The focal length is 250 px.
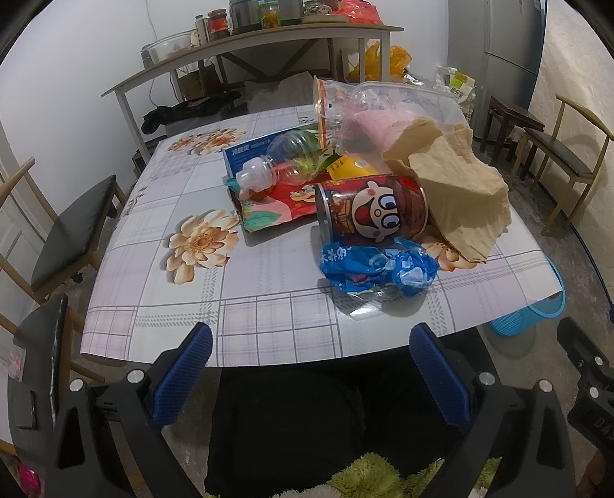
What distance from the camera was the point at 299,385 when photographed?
0.189m

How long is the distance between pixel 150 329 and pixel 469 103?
2.045 m

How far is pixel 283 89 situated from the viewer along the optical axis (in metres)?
1.160

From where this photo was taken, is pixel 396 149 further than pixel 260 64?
No

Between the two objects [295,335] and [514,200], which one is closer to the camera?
[295,335]

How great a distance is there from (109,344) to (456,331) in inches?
13.36

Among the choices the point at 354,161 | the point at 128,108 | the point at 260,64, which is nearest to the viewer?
the point at 354,161

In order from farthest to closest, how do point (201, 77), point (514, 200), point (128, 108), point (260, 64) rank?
point (260, 64) > point (201, 77) > point (514, 200) > point (128, 108)

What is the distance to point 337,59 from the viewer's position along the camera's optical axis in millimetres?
1487

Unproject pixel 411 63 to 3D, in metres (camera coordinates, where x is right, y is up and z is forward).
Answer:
(0.897, 1.621, 1.514)

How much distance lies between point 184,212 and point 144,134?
107.8cm

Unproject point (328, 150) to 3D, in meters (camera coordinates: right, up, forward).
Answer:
(0.027, 0.122, 0.284)

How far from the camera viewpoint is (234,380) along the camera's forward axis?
0.659 feet

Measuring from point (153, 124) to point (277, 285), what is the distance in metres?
1.227

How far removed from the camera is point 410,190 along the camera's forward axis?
0.194 meters

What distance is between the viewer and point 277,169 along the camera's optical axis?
10.91 inches

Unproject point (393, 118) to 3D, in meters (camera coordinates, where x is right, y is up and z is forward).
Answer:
(0.079, 0.122, 0.194)

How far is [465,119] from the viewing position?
216 mm

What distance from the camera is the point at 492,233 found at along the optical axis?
225 millimetres

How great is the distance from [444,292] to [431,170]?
112 millimetres

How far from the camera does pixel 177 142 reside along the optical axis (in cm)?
53.8

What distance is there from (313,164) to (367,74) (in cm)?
163.8

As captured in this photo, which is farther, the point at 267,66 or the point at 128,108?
the point at 267,66
